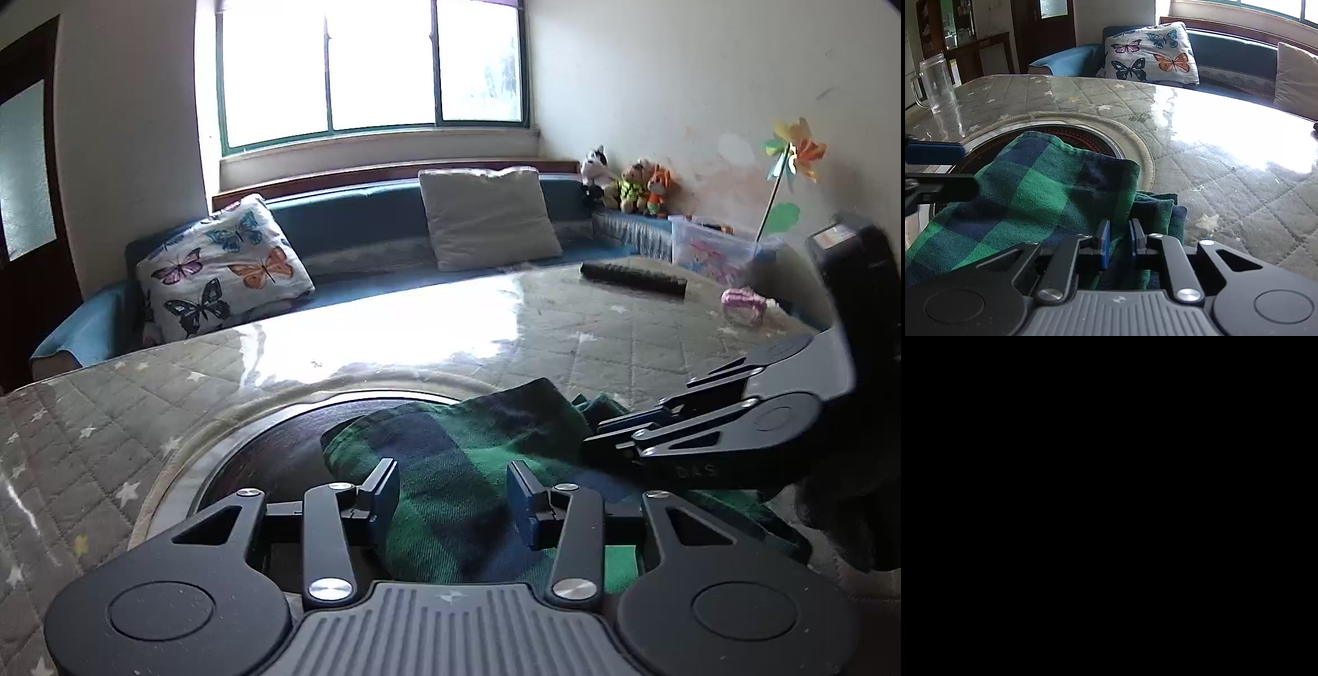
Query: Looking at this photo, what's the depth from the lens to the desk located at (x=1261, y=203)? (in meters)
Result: 0.197m.
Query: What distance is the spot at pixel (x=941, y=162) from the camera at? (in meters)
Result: 0.157m.
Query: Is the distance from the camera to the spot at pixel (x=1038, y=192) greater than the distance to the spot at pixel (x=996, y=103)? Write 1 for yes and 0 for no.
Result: 0
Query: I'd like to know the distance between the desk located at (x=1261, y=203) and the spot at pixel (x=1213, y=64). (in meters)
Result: 1.618m.
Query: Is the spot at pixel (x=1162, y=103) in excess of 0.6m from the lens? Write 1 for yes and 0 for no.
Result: 0
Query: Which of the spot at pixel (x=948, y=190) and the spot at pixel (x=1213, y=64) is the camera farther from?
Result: The spot at pixel (x=1213, y=64).
